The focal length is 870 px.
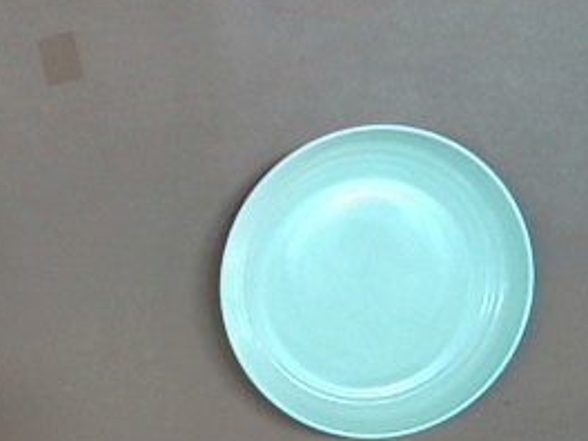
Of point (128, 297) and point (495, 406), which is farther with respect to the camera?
point (495, 406)

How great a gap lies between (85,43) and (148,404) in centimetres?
23.8

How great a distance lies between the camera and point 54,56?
1.803ft

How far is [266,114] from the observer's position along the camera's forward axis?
0.574 metres

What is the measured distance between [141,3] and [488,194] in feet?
0.823

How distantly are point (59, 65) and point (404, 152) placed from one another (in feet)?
0.741

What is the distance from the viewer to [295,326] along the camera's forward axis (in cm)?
56.9

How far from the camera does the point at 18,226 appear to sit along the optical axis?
0.547 metres

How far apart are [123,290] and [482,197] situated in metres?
0.236

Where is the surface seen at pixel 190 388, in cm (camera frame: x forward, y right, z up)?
(56.7, -6.9, -11.2)

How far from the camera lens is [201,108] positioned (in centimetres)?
56.6

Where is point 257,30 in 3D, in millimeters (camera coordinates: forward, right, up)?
(572, -26, 119)

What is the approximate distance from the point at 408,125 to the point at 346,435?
0.673ft

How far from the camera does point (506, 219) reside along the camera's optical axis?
22.99 inches

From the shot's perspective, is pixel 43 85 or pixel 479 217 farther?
pixel 479 217

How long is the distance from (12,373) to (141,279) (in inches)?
4.21

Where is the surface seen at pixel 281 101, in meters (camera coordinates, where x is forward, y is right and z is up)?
(0.575, -0.010, 0.075)

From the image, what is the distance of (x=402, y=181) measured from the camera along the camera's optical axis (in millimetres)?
580

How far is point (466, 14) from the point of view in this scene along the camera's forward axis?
0.595m

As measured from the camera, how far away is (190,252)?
56.6 cm

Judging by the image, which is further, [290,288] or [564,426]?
[564,426]
